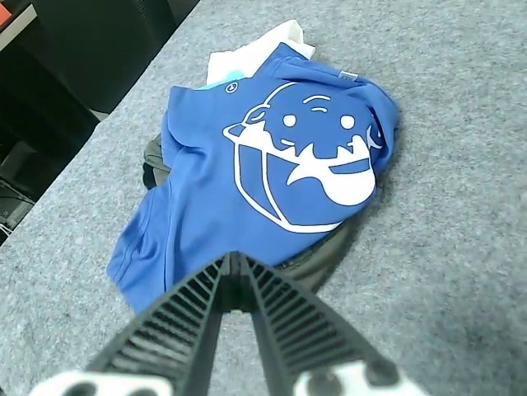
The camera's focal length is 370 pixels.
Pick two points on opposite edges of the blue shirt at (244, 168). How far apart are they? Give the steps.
Real size: about 23.6 cm
Opposite edges: (136, 211), (396, 108)
Apparent size = sqrt((396 - 136)^2 + (211 - 108)^2) = 280 px
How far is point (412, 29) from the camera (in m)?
0.372
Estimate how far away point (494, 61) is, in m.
0.317
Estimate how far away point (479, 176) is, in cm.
26.7
